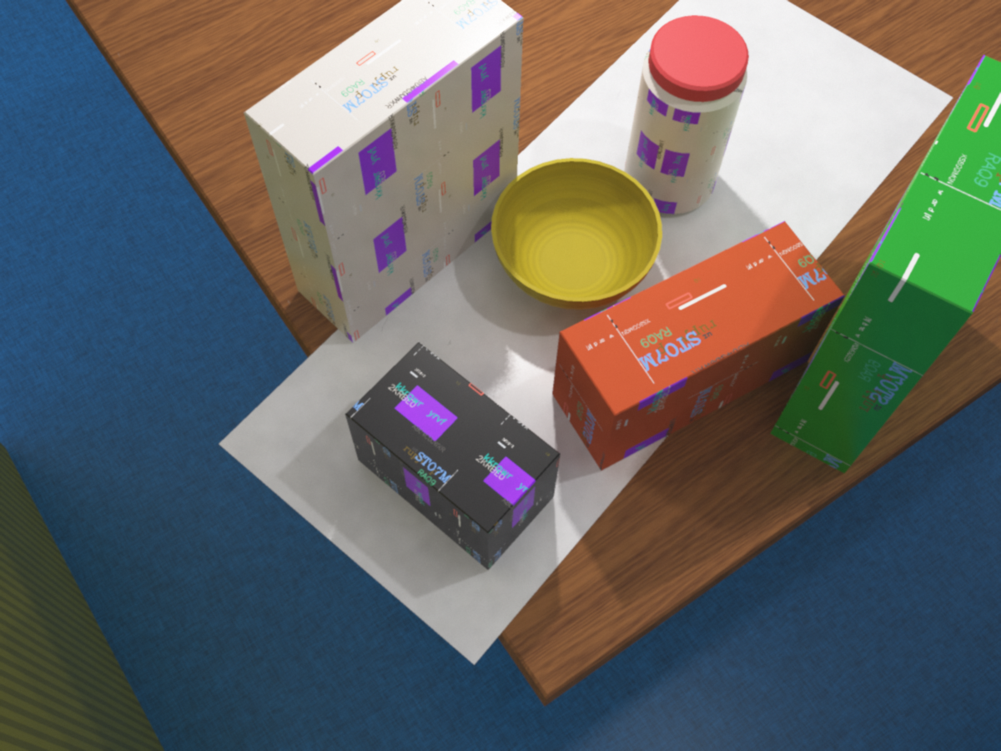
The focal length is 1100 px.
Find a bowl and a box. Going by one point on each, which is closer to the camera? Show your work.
Bowl: at (575, 233), depth ≈ 83.1 cm
Box: at (392, 153), depth ≈ 65.9 cm
Comparison: 65.9 < 83.1
Closer to the camera: box
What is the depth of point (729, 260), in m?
0.72
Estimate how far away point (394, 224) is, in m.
0.72
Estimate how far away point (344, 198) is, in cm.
65.2
